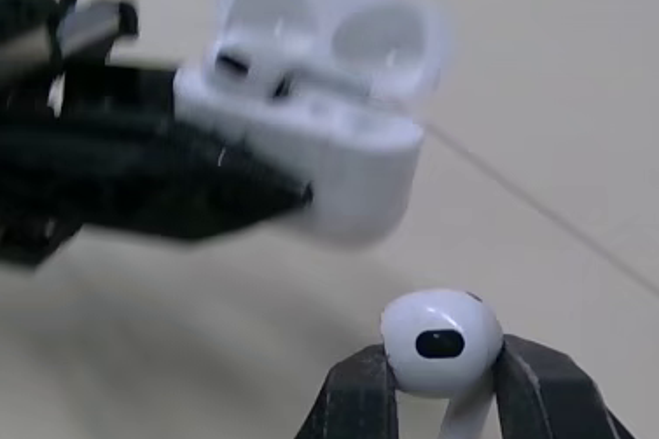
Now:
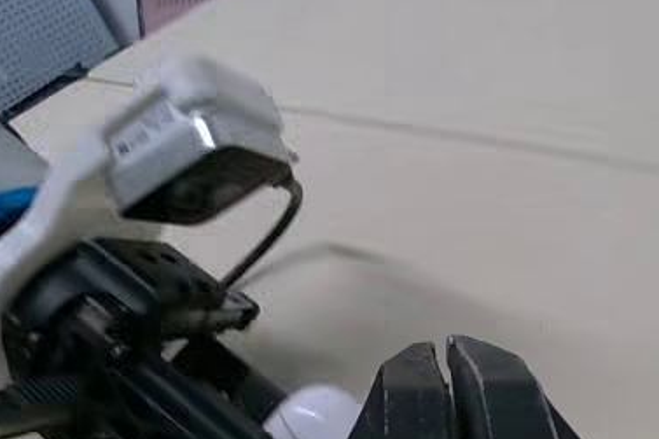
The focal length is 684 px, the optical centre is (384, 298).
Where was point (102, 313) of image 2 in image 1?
moved
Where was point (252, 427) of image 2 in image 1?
moved
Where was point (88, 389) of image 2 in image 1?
moved
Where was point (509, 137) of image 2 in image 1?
[490, 175]
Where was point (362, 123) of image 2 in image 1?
hidden
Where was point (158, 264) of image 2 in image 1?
moved
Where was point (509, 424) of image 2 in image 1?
on the gripper
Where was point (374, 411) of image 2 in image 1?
on the gripper
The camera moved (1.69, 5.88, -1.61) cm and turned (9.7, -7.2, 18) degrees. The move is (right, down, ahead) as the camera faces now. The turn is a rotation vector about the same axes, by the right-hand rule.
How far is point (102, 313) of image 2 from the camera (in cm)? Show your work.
Same point in image 1: it moved, so can't triangulate
Estimated depth: about 18.4 cm
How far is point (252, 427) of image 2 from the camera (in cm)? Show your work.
Same point in image 1: it moved, so can't triangulate
Estimated depth: about 17.2 cm
